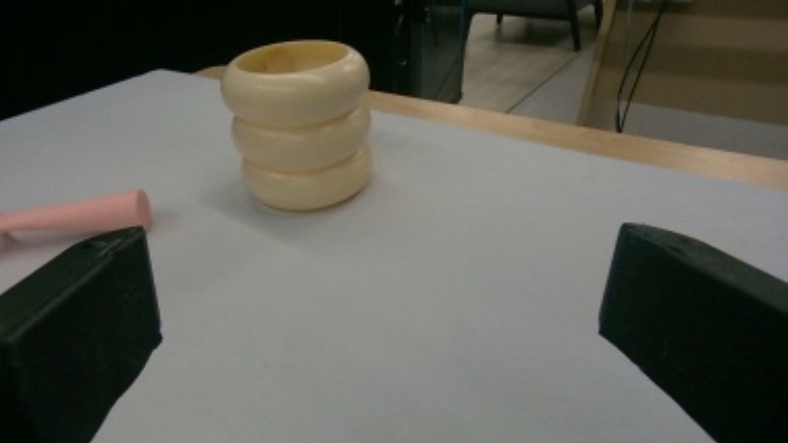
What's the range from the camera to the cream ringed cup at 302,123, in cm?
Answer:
29 cm
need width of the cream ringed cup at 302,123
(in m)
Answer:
0.10 m
